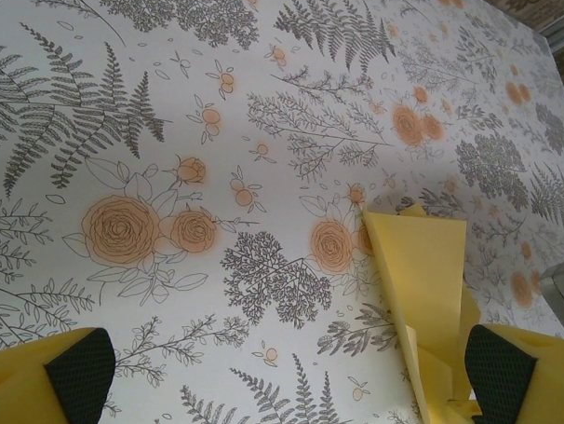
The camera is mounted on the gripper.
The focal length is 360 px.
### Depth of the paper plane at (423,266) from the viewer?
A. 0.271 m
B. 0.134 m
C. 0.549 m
A

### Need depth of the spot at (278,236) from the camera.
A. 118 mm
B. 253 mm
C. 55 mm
B

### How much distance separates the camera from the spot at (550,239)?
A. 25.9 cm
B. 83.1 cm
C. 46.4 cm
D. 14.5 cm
C

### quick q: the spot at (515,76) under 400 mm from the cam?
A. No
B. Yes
A

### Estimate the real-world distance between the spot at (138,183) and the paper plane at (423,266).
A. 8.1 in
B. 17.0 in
A

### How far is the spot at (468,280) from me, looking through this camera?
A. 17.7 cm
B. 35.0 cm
B

